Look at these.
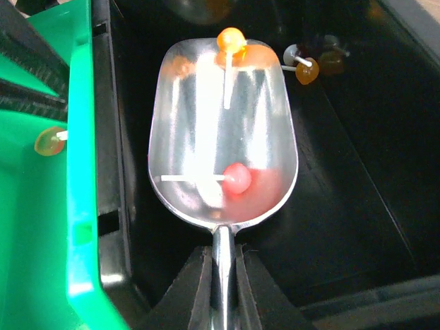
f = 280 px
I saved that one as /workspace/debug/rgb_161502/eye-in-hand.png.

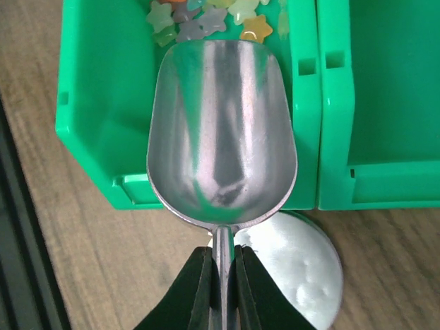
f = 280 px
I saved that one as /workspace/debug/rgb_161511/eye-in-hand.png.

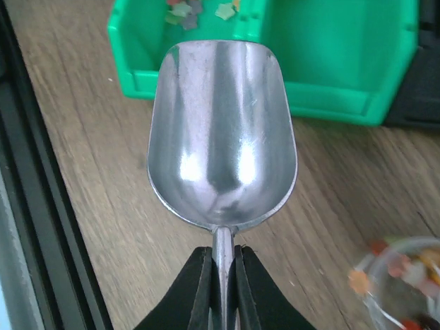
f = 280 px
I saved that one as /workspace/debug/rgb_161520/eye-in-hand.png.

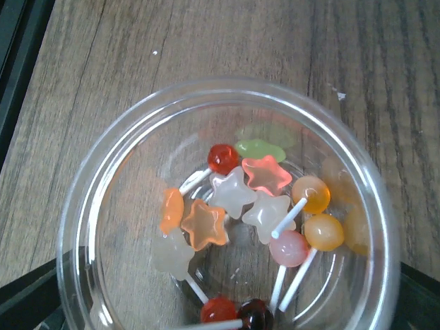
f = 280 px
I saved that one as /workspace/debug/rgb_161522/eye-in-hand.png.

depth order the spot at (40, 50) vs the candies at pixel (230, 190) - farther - the spot at (40, 50)
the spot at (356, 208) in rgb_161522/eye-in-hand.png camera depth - 4 inches
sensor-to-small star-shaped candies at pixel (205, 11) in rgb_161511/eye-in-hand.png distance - 8 inches
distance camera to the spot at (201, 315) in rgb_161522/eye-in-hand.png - 4 inches
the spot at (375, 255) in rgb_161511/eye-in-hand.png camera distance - 6 inches
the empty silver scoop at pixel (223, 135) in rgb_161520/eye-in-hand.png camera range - 5 inches
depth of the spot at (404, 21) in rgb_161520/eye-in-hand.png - 8 inches
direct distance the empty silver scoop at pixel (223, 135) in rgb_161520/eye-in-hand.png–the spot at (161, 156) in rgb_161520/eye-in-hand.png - 1 inch
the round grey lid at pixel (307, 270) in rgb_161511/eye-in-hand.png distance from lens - 6 inches
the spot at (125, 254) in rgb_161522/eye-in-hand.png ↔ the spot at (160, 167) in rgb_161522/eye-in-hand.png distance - 2 inches
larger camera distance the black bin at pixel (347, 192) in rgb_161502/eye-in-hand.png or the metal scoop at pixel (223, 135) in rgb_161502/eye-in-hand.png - the black bin
